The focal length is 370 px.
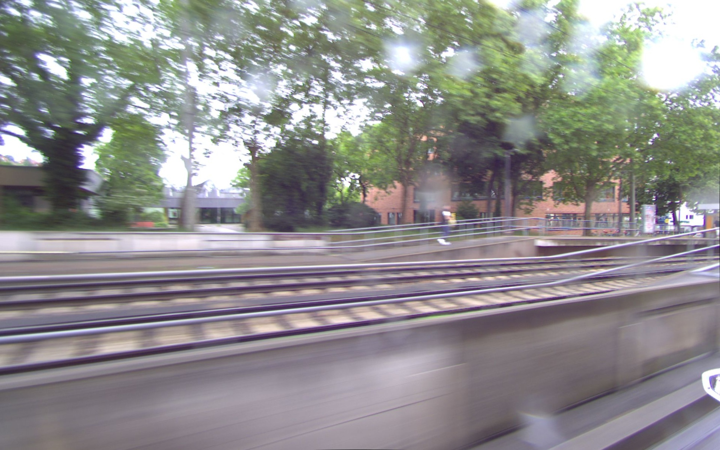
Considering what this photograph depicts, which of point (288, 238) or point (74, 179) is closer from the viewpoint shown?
point (288, 238)

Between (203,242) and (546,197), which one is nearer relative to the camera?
(203,242)

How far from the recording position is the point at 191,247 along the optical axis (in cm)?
1155

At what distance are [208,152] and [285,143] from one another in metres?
4.88

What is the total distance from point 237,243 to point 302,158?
14121mm

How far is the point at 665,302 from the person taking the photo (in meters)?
3.49

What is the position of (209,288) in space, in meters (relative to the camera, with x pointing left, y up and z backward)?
(3.14, -1.19, -7.56)

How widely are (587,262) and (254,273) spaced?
14.6 metres

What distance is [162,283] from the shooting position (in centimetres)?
838

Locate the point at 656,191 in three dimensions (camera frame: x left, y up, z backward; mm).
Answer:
(-32225, 3767, -40490)

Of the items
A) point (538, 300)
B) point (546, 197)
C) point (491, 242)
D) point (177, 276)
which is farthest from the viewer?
point (546, 197)

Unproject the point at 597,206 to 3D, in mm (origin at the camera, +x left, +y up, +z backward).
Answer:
(-32653, 2833, -51318)

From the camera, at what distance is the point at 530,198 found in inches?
1467

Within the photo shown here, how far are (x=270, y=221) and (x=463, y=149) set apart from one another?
13091mm

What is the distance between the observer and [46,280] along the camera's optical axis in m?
7.80

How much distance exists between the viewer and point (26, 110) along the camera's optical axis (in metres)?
17.6

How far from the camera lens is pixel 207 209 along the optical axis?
193ft

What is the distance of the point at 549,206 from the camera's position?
45.8 m

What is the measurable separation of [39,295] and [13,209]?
67.4ft

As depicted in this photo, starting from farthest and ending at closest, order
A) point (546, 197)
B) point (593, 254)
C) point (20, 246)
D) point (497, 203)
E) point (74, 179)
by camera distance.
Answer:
point (546, 197) → point (497, 203) → point (74, 179) → point (593, 254) → point (20, 246)

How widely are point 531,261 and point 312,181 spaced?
15233 millimetres

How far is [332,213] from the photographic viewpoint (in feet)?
84.8

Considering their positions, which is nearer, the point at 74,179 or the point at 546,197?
the point at 74,179
